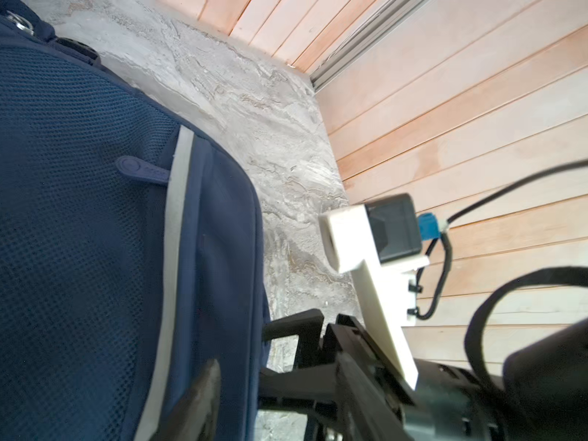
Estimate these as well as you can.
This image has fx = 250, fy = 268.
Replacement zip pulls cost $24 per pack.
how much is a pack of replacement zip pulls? $24 per pack
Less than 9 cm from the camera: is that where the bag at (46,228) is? nope
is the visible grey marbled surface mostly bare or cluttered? mostly bare
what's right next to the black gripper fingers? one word bag
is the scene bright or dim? bright
